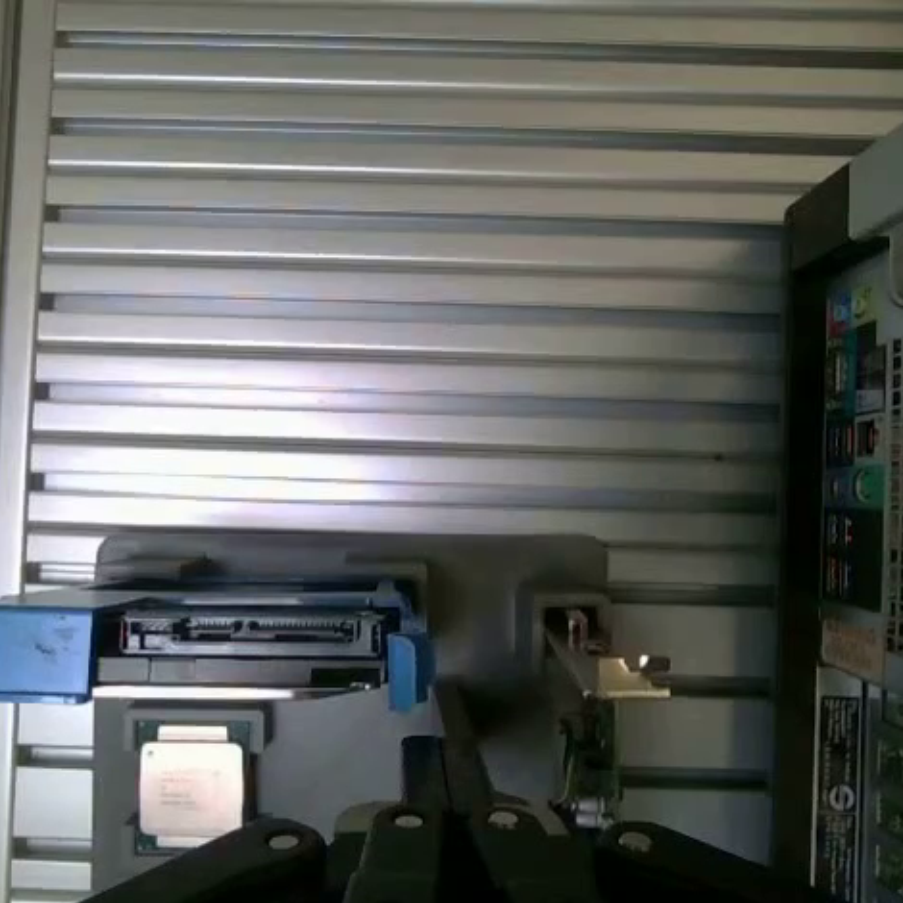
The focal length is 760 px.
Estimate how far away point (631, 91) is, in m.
0.33
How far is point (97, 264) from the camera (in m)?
0.34
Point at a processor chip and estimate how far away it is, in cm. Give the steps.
Pixel: (191, 782)
Edge pixels: (139, 794), (243, 794)
Apparent size = 243 - 139 = 104 px
Actual size ≈ 4.2 cm
Depth = focal length × actual size / apparent size = 760 × 4.2 / 104 = 30.7 cm
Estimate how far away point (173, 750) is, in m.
0.31
